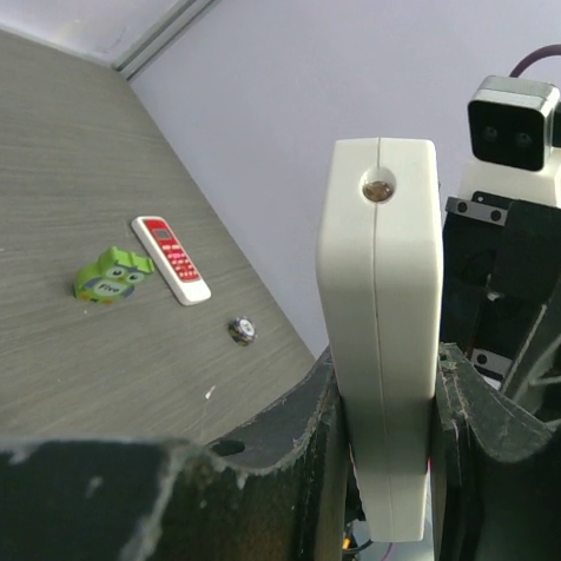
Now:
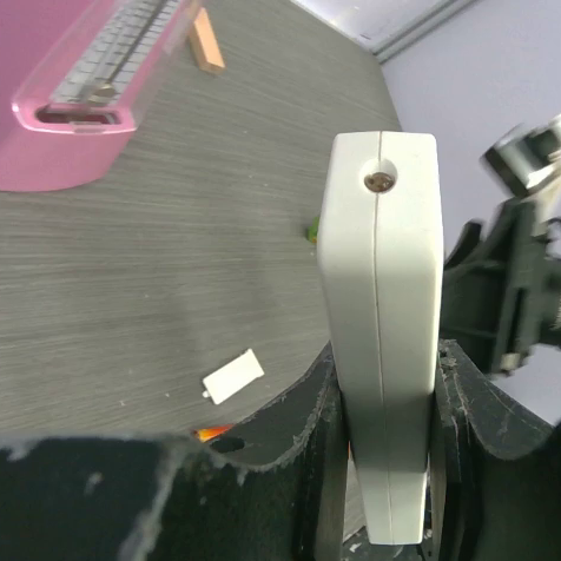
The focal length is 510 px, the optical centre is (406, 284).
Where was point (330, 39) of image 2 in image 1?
[53, 61]
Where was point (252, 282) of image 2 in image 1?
[9, 367]
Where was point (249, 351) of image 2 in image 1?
hidden
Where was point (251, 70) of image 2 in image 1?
out of view
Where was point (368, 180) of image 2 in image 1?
moved
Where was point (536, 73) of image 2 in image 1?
[296, 68]
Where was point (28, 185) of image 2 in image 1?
out of view
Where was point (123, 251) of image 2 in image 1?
out of view
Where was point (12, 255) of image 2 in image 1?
out of view
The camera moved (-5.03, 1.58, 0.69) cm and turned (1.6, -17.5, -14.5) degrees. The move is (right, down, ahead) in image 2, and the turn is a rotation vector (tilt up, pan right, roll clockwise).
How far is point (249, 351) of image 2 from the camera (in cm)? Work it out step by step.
Match in image 1: hidden, so can't triangulate
Depth ≈ 45.6 cm
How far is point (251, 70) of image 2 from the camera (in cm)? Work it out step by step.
Match in image 1: out of view, so can't triangulate
Depth ≈ 61.3 cm
